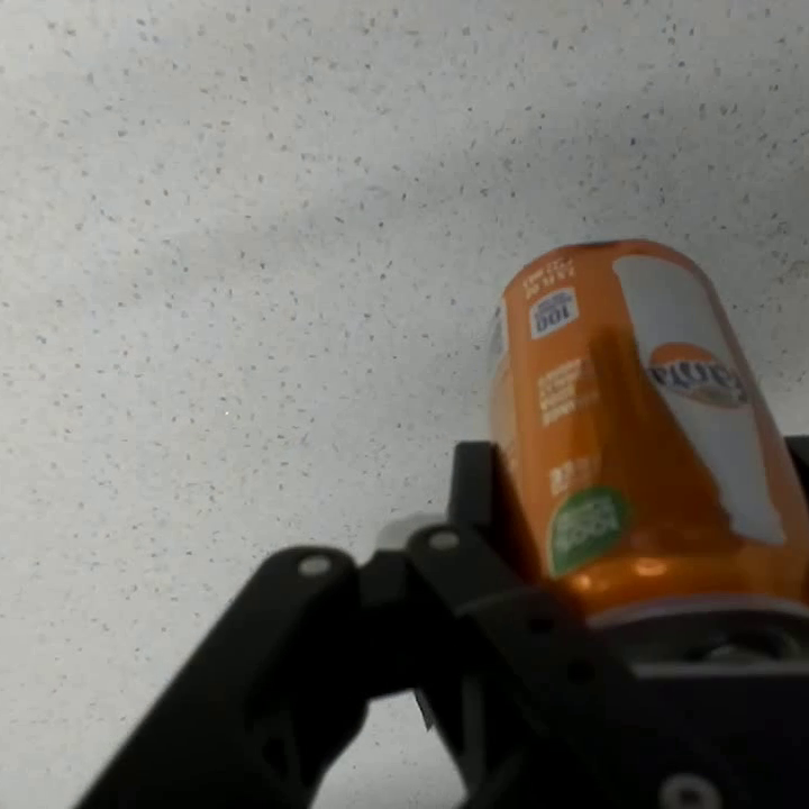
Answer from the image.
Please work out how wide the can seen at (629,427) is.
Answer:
1.9 inches.
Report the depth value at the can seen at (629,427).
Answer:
5.3 inches.
